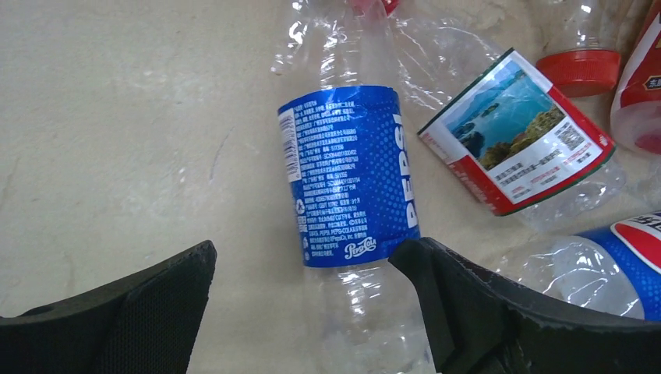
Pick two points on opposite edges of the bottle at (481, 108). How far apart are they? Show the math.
Physical size ≈ 17.6 cm
Opposite edges: (391, 23), (587, 210)
Apparent size = sqrt((587 - 391)^2 + (210 - 23)^2) = 271 px
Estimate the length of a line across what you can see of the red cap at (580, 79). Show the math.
Physical size ≈ 2.7 cm
Opposite edges: (577, 50), (582, 95)
Apparent size = sqrt((582 - 577)^2 + (95 - 50)^2) = 45 px
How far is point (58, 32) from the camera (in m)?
0.181
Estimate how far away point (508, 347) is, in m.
0.072
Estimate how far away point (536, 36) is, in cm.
21.5
